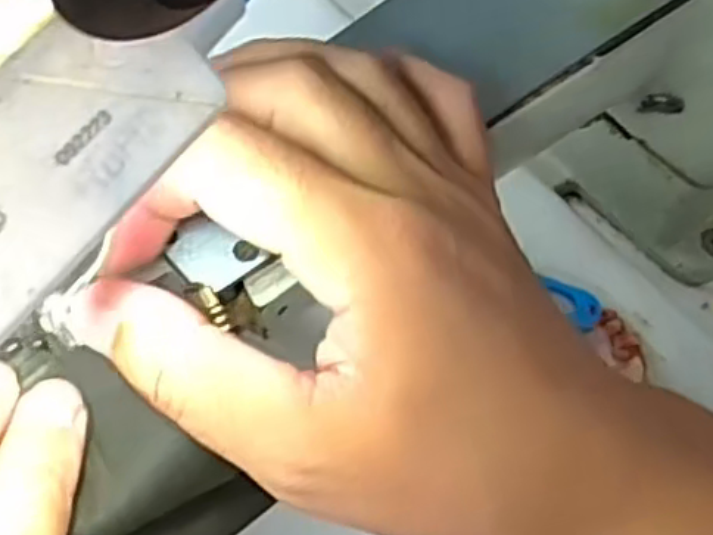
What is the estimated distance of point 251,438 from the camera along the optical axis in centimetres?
19.1

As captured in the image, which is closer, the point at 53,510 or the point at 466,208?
the point at 53,510

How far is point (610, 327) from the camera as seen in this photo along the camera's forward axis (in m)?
0.357

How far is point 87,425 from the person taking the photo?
20.5cm

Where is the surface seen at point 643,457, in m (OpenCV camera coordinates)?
(0.065, 0.043, 0.198)

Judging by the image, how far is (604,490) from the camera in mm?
195

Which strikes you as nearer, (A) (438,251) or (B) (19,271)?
(B) (19,271)

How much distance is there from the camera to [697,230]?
1.296 feet

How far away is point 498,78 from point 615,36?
0.040 meters

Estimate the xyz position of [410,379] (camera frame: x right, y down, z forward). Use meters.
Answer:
(0.011, 0.023, 0.183)

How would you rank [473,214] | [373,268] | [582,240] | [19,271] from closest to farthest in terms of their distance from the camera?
1. [19,271]
2. [373,268]
3. [473,214]
4. [582,240]

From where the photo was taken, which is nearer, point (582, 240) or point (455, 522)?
point (455, 522)

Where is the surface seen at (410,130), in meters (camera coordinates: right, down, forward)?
(0.014, -0.034, 0.219)

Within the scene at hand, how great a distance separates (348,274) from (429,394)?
3.0 centimetres

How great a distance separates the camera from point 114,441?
206mm

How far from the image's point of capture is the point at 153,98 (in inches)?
4.56

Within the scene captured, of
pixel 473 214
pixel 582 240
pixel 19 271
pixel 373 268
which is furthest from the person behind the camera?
pixel 582 240

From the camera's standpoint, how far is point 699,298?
0.398 m

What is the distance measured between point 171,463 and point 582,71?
0.163m

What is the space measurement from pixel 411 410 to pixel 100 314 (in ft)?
0.238

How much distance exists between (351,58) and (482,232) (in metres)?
0.057

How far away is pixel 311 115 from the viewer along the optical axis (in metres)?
0.206
